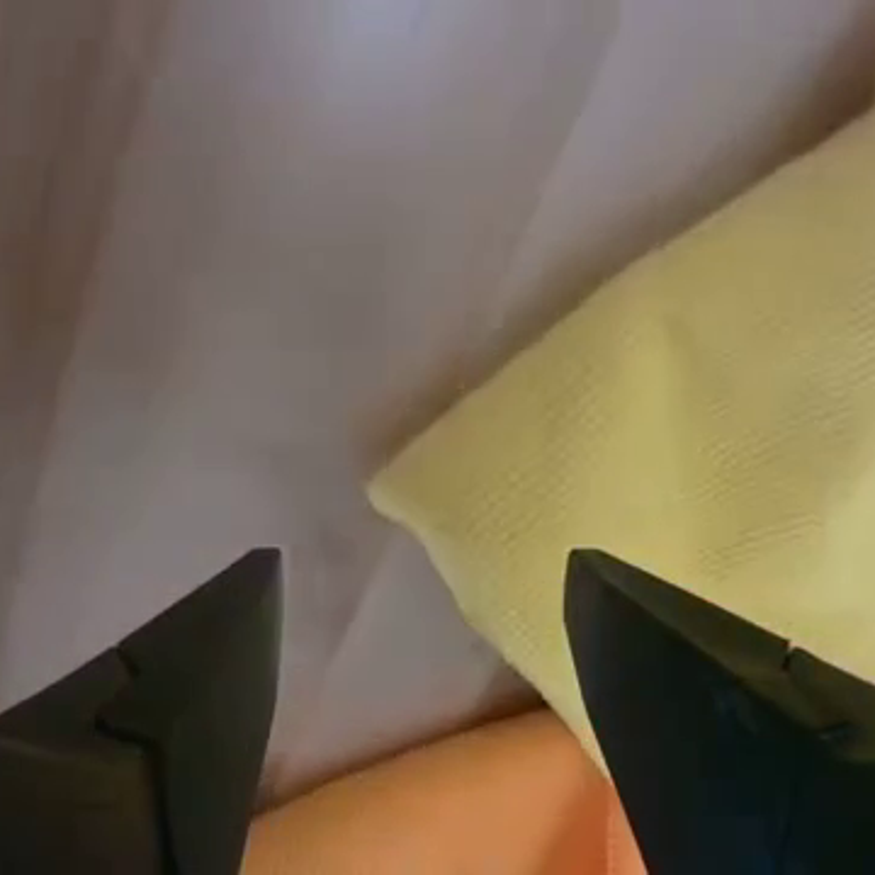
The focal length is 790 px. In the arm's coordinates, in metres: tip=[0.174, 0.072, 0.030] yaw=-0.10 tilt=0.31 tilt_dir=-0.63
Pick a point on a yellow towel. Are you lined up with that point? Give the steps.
Yellow towel: pixel (810, 421)
Going straight down, the gripper lands at: (344, 428)
Gap right in the image ≈ 0.086 m
Gap up in the image ≈ 0.001 m
Image right, in the arm's axes = (cos(yaw), sin(yaw)) = (cos(-0.10), sin(-0.10)) = (0.995, -0.100)
Image up, in the arm's axes = (-sin(yaw), cos(yaw)) = (0.100, 0.995)
Move = gap right × image right + gap up × image up = 0.086 × (0.995, -0.100) + 0.001 × (0.100, 0.995) = (0.086, -0.008) m
Target = tip + move = (0.174, 0.072) + (0.086, -0.008) = (0.260, 0.064) m
Length of the move = √(0.086² + (-0.008)²) = 0.086 m
Lined up (within 0.02 m)? 0.086 ≥ 0.02, so no
